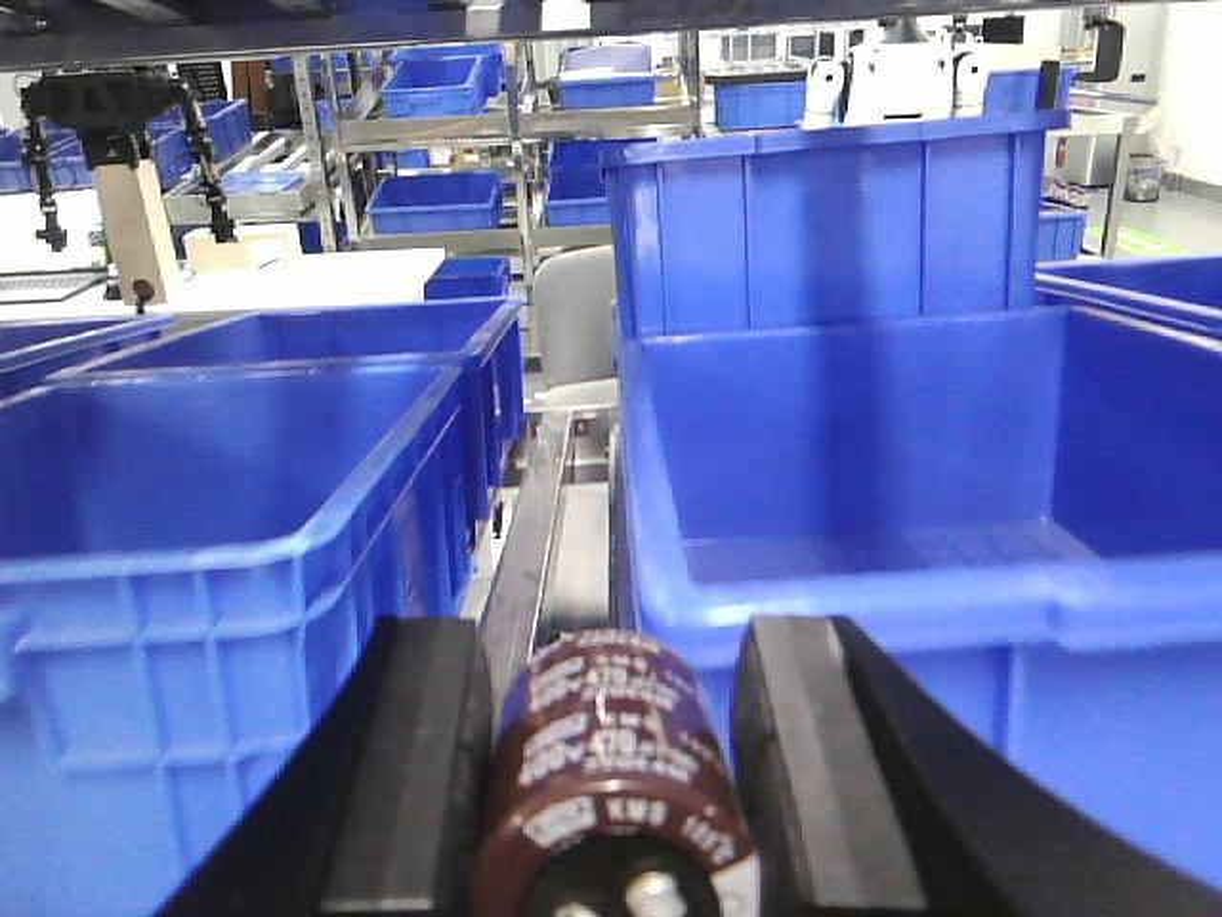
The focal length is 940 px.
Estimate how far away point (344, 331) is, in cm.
114.8
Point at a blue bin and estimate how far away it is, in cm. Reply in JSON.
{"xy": [858, 442], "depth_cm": 69.8}
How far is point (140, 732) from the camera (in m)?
0.351
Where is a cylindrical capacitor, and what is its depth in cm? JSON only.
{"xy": [617, 738], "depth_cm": 10.3}
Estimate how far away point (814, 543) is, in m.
0.706
